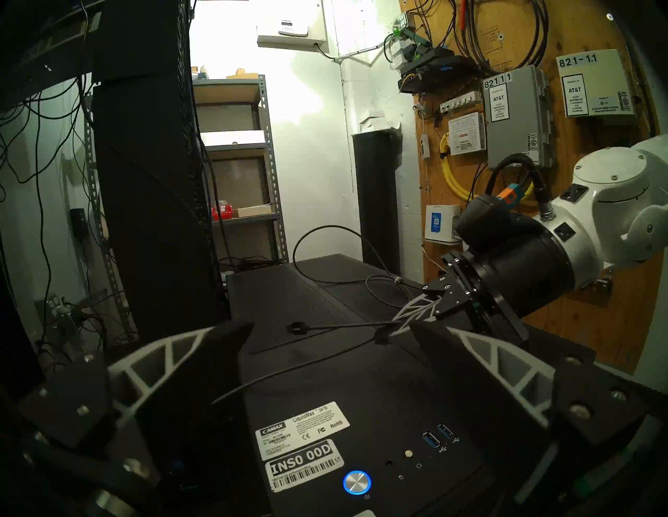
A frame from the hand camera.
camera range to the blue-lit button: 0.14 m
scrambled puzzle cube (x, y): not in the image
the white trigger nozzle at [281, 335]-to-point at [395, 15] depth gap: no white trigger nozzle in this image
